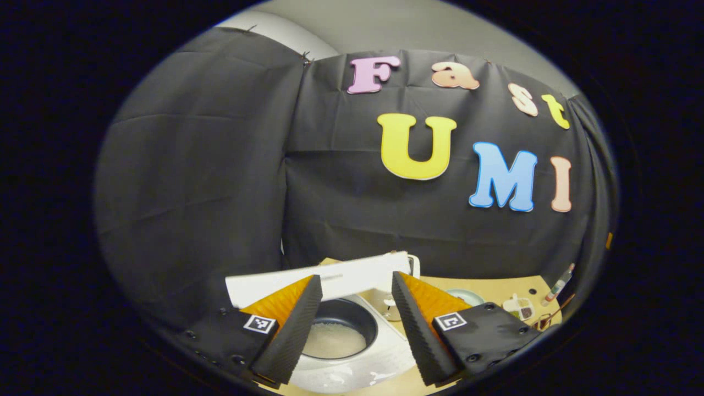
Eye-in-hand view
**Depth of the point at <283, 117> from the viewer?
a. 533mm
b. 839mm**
b

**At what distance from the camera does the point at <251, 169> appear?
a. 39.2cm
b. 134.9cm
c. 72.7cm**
c

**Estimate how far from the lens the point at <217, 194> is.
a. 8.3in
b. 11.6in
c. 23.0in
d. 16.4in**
c

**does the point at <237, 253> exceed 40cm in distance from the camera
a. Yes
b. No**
a

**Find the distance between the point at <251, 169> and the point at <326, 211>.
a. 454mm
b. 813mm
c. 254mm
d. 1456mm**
a

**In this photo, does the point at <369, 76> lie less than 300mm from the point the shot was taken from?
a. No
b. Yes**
a

